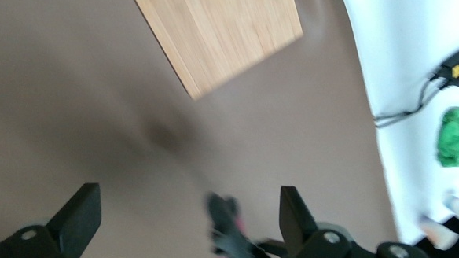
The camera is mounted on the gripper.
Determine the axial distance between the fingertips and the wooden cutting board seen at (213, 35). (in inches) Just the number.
13.7
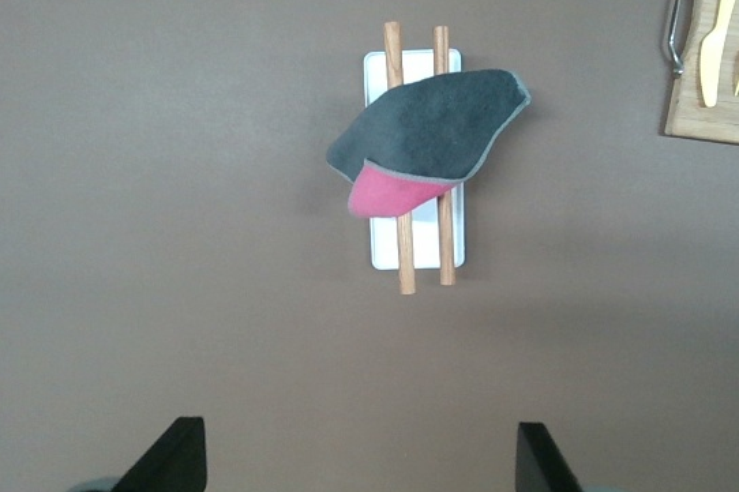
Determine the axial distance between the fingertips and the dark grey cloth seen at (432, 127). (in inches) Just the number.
12.6
